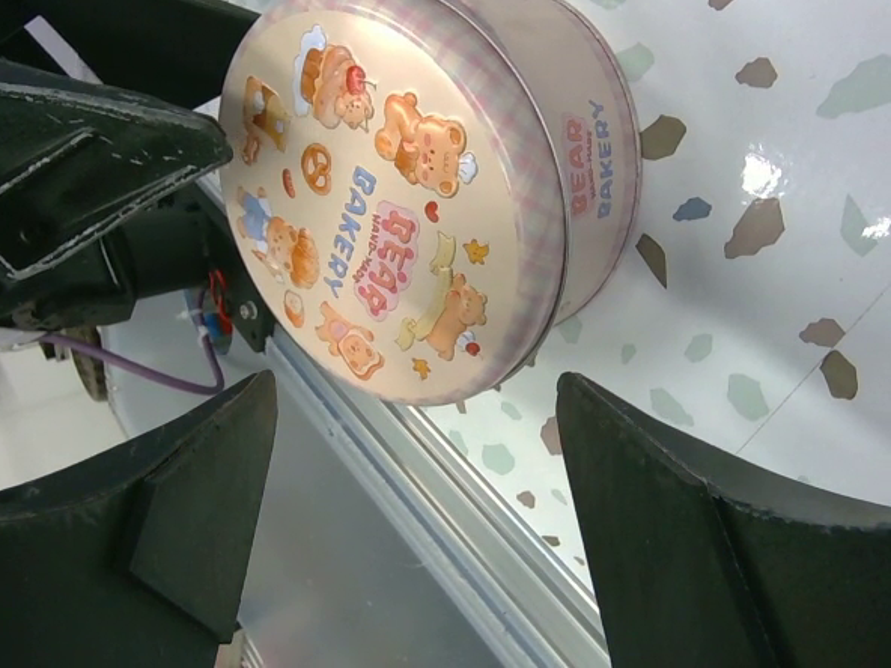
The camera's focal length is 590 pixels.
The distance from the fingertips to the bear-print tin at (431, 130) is 65 mm.
